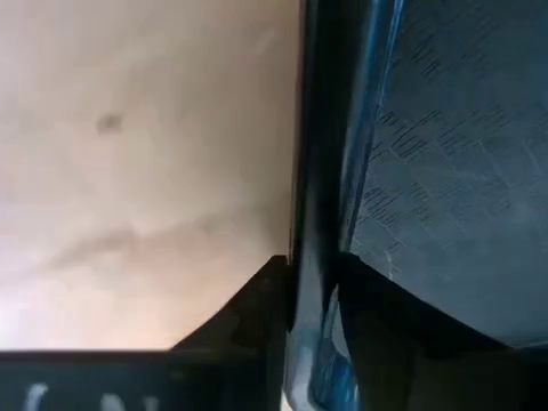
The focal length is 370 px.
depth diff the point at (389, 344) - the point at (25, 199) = -2.9 cm
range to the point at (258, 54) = 8.1 cm
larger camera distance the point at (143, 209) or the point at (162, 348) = The point at (162, 348)
